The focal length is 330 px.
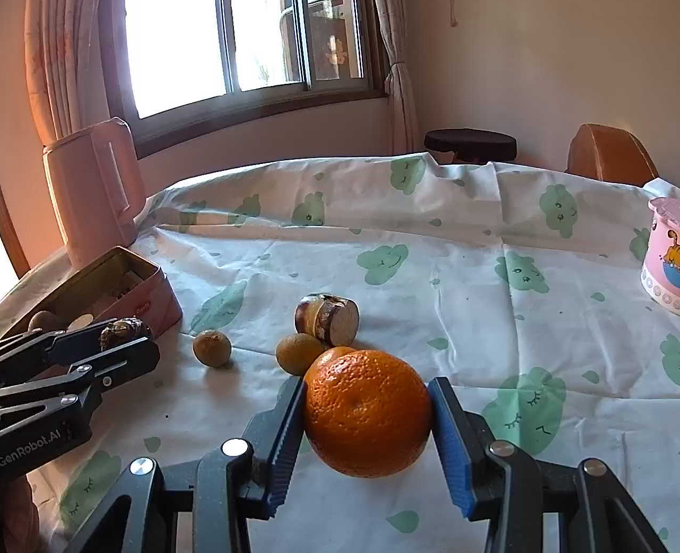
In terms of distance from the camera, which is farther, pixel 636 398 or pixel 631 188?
pixel 631 188

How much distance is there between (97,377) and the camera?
11.4 cm

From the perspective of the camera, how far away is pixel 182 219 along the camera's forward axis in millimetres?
435

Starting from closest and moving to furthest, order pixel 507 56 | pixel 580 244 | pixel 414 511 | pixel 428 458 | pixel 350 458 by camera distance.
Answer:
pixel 350 458 → pixel 414 511 → pixel 428 458 → pixel 580 244 → pixel 507 56

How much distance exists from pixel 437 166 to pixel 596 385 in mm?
291

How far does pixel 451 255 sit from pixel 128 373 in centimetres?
26.6

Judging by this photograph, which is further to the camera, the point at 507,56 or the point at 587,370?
the point at 507,56

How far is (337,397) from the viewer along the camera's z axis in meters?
0.10

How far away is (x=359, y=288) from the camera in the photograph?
0.26 metres

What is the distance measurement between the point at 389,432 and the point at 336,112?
6.437 ft

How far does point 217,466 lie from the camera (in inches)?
2.53

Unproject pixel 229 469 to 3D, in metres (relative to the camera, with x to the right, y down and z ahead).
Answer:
(-0.027, 0.045, 0.064)

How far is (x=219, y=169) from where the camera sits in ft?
4.34

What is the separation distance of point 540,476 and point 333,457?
63mm

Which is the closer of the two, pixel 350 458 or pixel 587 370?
pixel 350 458

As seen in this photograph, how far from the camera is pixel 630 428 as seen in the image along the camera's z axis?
113 millimetres

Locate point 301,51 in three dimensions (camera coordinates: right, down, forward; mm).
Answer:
(-243, -1283, 1528)

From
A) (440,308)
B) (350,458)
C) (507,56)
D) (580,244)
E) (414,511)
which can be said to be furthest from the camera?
(507,56)

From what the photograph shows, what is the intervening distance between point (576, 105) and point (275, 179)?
2.22 metres

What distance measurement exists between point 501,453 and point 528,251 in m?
0.26

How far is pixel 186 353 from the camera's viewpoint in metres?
0.22

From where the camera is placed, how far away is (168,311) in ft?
0.82

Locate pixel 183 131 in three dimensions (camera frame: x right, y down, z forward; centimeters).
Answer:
(-64.6, -59.8, 113.3)
